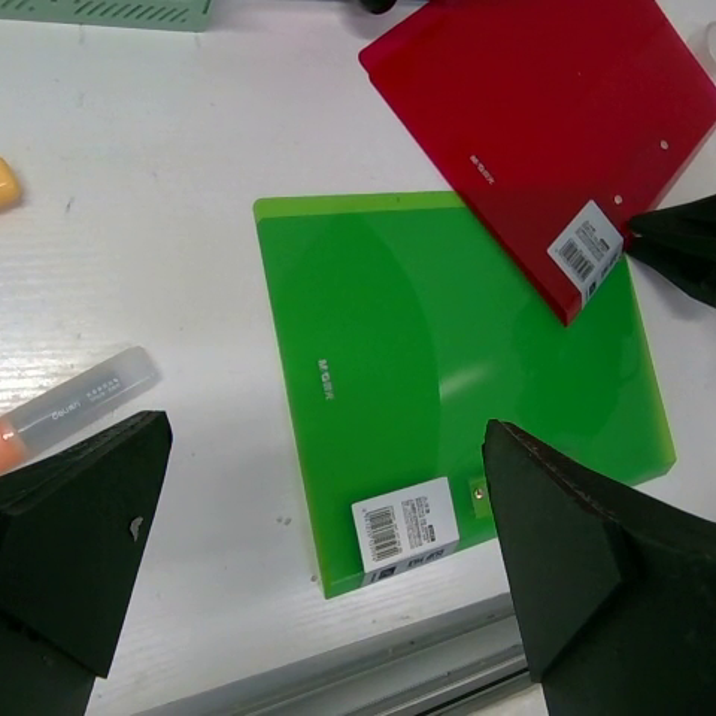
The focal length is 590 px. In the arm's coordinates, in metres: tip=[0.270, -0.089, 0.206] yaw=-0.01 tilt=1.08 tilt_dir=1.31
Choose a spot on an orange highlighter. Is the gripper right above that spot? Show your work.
Orange highlighter: at (35, 425)
Going straight down, the gripper lands at: (184, 438)
Error right in the image ≈ -0.074 m
Error up in the image ≈ 0.004 m
Image right, in the arm's axes = (cos(yaw), sin(yaw)) = (cos(-0.01), sin(-0.01)) = (1.000, -0.010)
Image up, in the arm's axes = (-sin(yaw), cos(yaw)) = (0.010, 1.000)
Move = error right × image right + error up × image up = -0.074 × (1.000, -0.010) + 0.004 × (0.010, 1.000) = (-0.074, 0.005) m
New position = tip + move = (0.270, -0.089) + (-0.074, 0.005) = (0.196, -0.084) m
Length of the move = √((-0.074)² + 0.005²) = 0.074 m
Lined up (within 0.02 m)? 0.074 ≥ 0.02, so no
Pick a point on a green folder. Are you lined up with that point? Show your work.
Green folder: at (451, 360)
Going straight down, the gripper lands at: (184, 438)
Error right in the image ≈ 0.175 m
Error up in the image ≈ 0.055 m
Image right, in the arm's axes = (cos(yaw), sin(yaw)) = (cos(-0.01), sin(-0.01)) = (1.000, -0.010)
Image up, in the arm's axes = (-sin(yaw), cos(yaw)) = (0.010, 1.000)
Move = error right × image right + error up × image up = 0.175 × (1.000, -0.010) + 0.055 × (0.010, 1.000) = (0.176, 0.053) m
New position = tip + move = (0.270, -0.089) + (0.176, 0.053) = (0.446, -0.036) m
Length of the move = √(0.176² + 0.053²) = 0.184 m
Lined up (within 0.02 m)? 0.184 ≥ 0.02, so no
